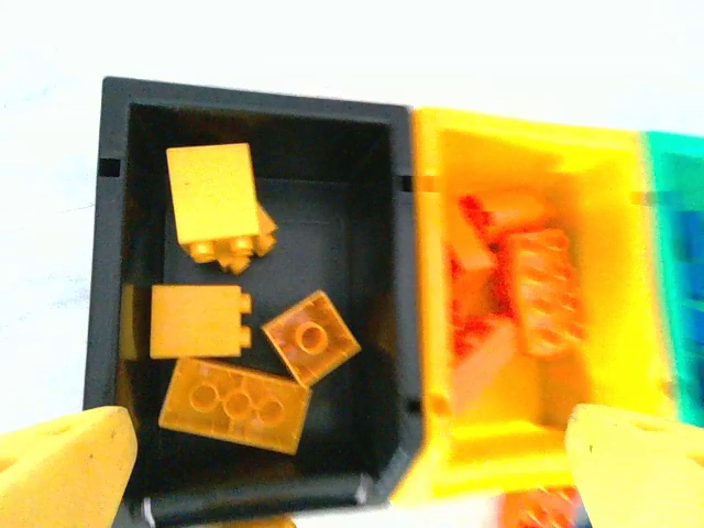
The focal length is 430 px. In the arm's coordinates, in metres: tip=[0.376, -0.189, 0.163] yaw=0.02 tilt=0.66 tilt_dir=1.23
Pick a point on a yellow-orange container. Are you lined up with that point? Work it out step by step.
Yellow-orange container: at (504, 444)
Going straight down, the gripper lands at: (281, 377)
Error right in the image ≈ 0.117 m
Error up in the image ≈ -0.038 m
Image right, in the arm's axes = (cos(yaw), sin(yaw)) = (cos(0.02), sin(0.02)) = (1.000, 0.020)
Image up, in the arm's axes = (-sin(yaw), cos(yaw)) = (-0.020, 1.000)
Move = error right × image right + error up × image up = 0.117 × (1.000, 0.020) + (-0.038) × (-0.020, 1.000) = (0.118, -0.036) m
Target = tip + move = (0.376, -0.189) + (0.118, -0.036) = (0.494, -0.225) m
Length of the move = √(0.118² + (-0.036)²) = 0.123 m
Lined up (within 0.02 m)? 0.123 ≥ 0.02, so no
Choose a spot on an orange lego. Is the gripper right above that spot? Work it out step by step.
Orange lego: at (216, 400)
Going straight down, the gripper lands at: (281, 377)
Error right in the image ≈ -0.030 m
Error up in the image ≈ -0.010 m
Image right, in the arm's axes = (cos(yaw), sin(yaw)) = (cos(0.02), sin(0.02)) = (1.000, 0.020)
Image up, in the arm's axes = (-sin(yaw), cos(yaw)) = (-0.020, 1.000)
Move = error right × image right + error up × image up = -0.030 × (1.000, 0.020) + (-0.010) × (-0.020, 1.000) = (-0.030, -0.011) m
Target = tip + move = (0.376, -0.189) + (-0.030, -0.011) = (0.346, -0.200) m
Length of the move = √((-0.030)² + (-0.011)²) = 0.032 m
Lined up (within 0.02 m)? 0.032 ≥ 0.02, so no
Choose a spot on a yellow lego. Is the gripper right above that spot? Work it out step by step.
Yellow lego: at (196, 319)
Going straight down, the gripper lands at: (281, 377)
Error right in the image ≈ -0.039 m
Error up in the image ≈ 0.027 m
Image right, in the arm's axes = (cos(yaw), sin(yaw)) = (cos(0.02), sin(0.02)) = (1.000, 0.020)
Image up, in the arm's axes = (-sin(yaw), cos(yaw)) = (-0.020, 1.000)
Move = error right × image right + error up × image up = -0.039 × (1.000, 0.020) + 0.027 × (-0.020, 1.000) = (-0.040, 0.026) m
Target = tip + move = (0.376, -0.189) + (-0.040, 0.026) = (0.336, -0.163) m
Length of the move = √((-0.040)² + 0.026²) = 0.048 m
Lined up (within 0.02 m)? 0.048 ≥ 0.02, so no
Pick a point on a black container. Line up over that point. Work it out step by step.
Black container: at (331, 160)
Going straight down, the gripper lands at: (281, 377)
Error right in the image ≈ 0.021 m
Error up in the image ≈ 0.106 m
Image right, in the arm's axes = (cos(yaw), sin(yaw)) = (cos(0.02), sin(0.02)) = (1.000, 0.020)
Image up, in the arm's axes = (-sin(yaw), cos(yaw)) = (-0.020, 1.000)
Move = error right × image right + error up × image up = 0.021 × (1.000, 0.020) + 0.106 × (-0.020, 1.000) = (0.019, 0.106) m
Target = tip + move = (0.376, -0.189) + (0.019, 0.106) = (0.395, -0.083) m
Length of the move = √(0.019² + 0.106²) = 0.108 m
Lined up before the move (within 0.02 m)? 0.108 ≥ 0.02, so no
